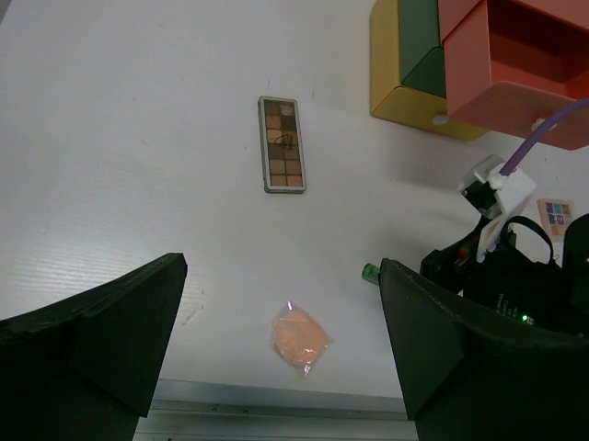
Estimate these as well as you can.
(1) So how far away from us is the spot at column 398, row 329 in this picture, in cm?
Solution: That's 12.1 centimeters.
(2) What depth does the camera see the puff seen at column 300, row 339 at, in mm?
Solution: That's 395 millimeters.
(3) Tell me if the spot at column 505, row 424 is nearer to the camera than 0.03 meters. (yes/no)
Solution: no
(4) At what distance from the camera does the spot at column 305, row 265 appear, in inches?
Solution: Roughly 17.0 inches.
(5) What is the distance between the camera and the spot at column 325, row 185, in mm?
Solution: I'd estimate 469 millimeters.
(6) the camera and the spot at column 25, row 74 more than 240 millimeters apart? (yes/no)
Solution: yes
